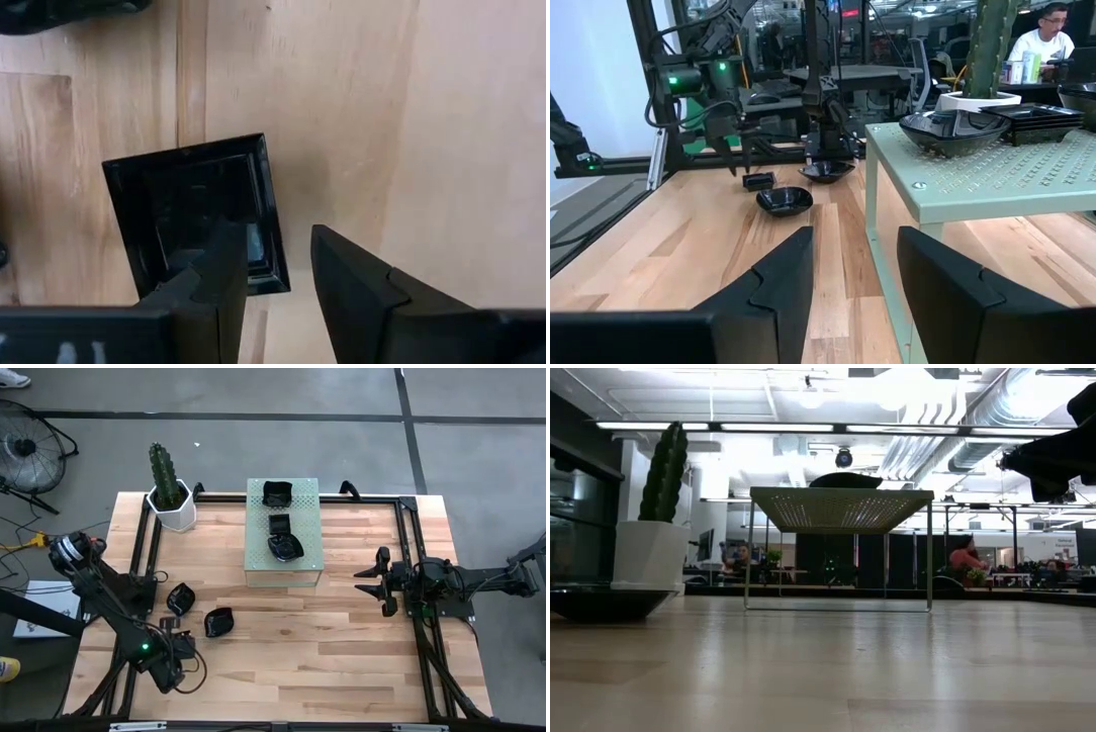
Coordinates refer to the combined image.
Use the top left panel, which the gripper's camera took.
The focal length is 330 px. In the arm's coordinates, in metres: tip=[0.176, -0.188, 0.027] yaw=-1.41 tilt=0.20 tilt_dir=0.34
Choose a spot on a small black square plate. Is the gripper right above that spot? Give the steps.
Small black square plate: pixel (197, 212)
Spot straight below the gripper: (282, 224)
Gap right in the picture ≈ -0.034 m
Gap up in the picture ≈ 0.004 m
Picture right, in the arm's axes = (cos(yaw), sin(yaw)) = (cos(-1.41), sin(-1.41)) = (0.160, -0.987)
Picture up, in the arm's axes = (-sin(yaw), cos(yaw)) = (0.987, 0.160)
Move = gap right · picture right + gap up · picture up = -0.034 · (0.160, -0.987) + 0.004 · (0.987, 0.160) = (-0.001, 0.034) m
New position = tip + move = (0.176, -0.188) + (-0.001, 0.034) = (0.175, -0.154) m
Length of the move = √((-0.001)² + 0.034²) = 0.034 m
Lined up (within 0.02 m)? 0.034 ≥ 0.02, so no
